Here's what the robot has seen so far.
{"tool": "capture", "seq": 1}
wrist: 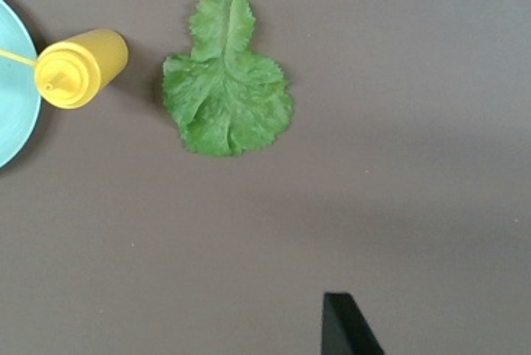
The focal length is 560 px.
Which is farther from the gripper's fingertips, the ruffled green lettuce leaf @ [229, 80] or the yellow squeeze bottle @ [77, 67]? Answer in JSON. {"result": "ruffled green lettuce leaf"}
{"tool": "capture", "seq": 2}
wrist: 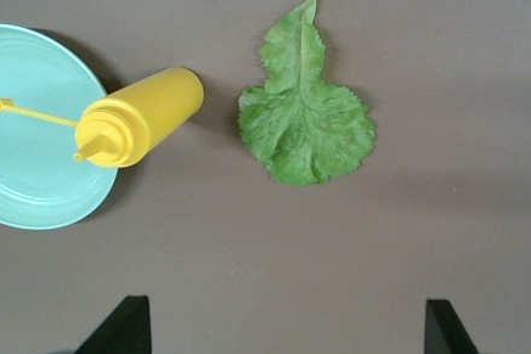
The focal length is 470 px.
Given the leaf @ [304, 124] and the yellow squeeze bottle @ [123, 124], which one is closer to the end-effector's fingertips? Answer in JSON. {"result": "yellow squeeze bottle"}
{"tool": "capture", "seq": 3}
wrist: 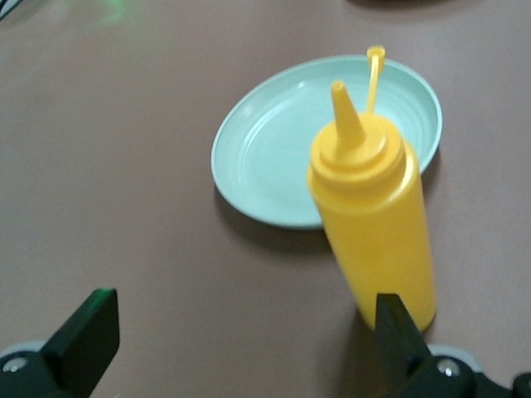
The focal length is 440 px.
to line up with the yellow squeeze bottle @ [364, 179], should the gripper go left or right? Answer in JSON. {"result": "right"}
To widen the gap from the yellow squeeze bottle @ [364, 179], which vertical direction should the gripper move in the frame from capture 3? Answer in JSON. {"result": "down"}
